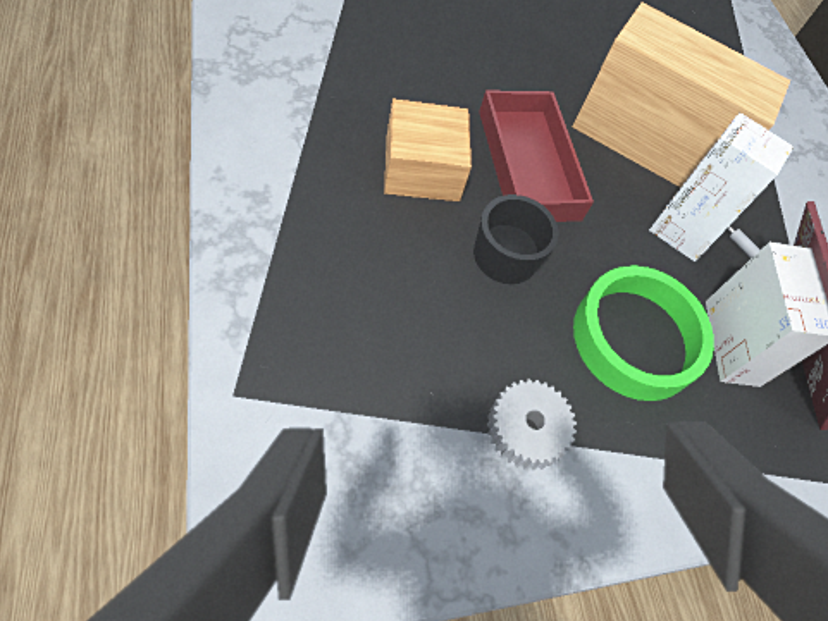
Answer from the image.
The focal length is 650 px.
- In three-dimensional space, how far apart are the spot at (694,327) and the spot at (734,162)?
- 11.5 cm
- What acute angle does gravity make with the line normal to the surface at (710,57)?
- 0°
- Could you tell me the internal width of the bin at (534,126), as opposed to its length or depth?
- 5.4 cm
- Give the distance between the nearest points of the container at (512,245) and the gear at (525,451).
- 7.7 cm
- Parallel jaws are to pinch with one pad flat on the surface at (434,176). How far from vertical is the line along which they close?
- 90°
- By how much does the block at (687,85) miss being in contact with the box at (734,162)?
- 2.9 cm
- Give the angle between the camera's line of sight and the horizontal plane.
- 61°
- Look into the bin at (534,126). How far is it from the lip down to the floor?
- 2.1 cm
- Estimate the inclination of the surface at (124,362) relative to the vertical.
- 90°
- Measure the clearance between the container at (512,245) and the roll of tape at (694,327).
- 3.7 cm
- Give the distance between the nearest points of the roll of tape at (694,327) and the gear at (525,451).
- 3.7 cm
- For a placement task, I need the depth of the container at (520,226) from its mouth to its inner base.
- 2.8 cm
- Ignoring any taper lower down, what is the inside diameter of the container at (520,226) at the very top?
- 4.6 cm
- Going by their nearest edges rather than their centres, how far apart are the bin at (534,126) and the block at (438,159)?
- 2.7 cm
